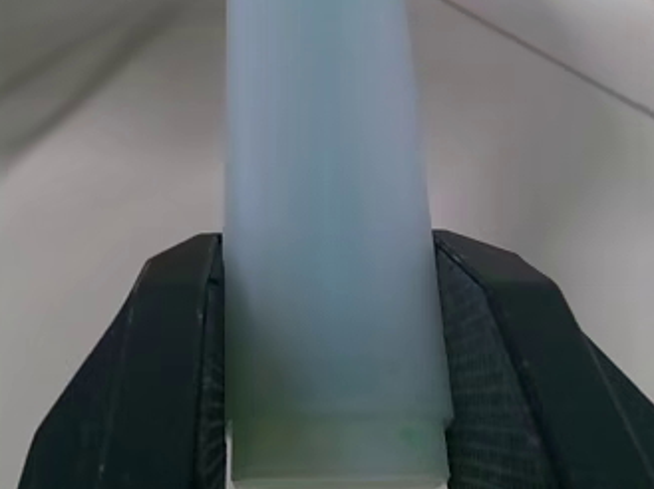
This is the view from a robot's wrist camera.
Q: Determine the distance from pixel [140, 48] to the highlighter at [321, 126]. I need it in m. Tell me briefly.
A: Roughly 0.18m.
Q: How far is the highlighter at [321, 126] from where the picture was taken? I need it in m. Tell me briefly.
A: Close to 0.09m.
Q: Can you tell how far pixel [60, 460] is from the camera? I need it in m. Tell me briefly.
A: Roughly 0.06m.
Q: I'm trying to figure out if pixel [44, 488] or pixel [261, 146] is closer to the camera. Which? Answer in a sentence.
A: Pixel [44, 488] is closest.
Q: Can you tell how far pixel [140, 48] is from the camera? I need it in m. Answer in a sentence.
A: Its depth is about 0.26m.
